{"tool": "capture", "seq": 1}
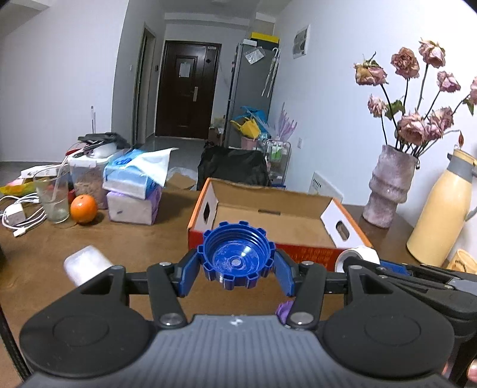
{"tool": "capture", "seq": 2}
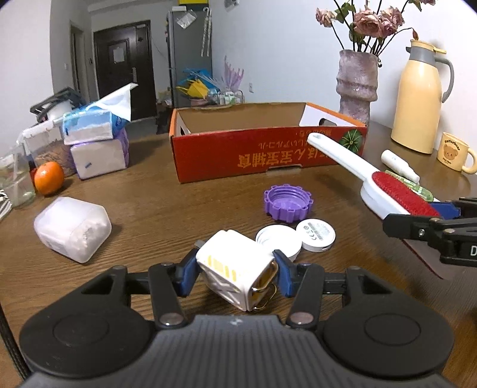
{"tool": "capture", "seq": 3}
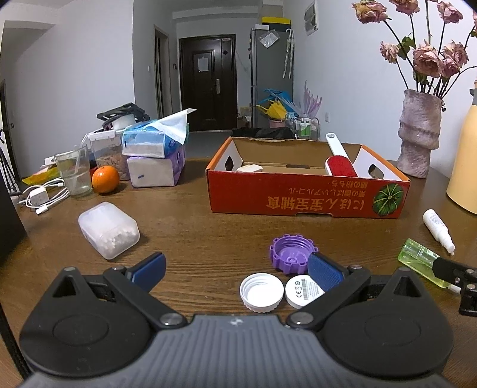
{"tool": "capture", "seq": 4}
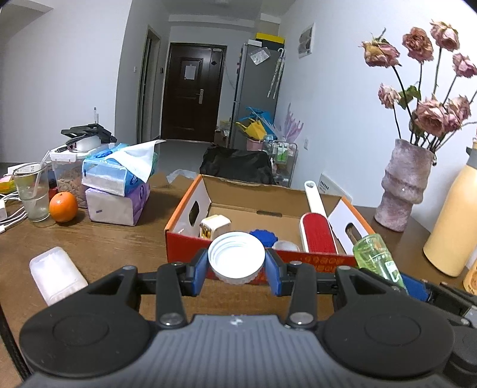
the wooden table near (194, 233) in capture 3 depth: 304 mm
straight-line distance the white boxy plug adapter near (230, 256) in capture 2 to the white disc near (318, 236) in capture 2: 113 mm
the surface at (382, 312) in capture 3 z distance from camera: 54 mm
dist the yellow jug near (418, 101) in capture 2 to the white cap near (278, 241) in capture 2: 553 mm
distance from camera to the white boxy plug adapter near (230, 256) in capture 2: 128 mm
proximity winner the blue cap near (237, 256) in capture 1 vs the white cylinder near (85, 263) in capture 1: the blue cap
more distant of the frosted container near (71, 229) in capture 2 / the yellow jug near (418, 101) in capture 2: the yellow jug
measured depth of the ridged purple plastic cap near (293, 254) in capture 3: 250 mm
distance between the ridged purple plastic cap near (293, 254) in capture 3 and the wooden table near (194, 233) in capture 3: 137 mm
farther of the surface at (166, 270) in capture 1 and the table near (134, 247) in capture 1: the table near (134, 247) in capture 1
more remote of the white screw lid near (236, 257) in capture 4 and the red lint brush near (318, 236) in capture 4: the red lint brush
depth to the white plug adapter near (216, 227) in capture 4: 350 mm
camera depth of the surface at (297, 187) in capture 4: 1938 mm
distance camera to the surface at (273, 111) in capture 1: 2674 mm
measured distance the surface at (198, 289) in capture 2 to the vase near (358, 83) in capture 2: 648 mm
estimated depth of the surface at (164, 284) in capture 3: 222 mm
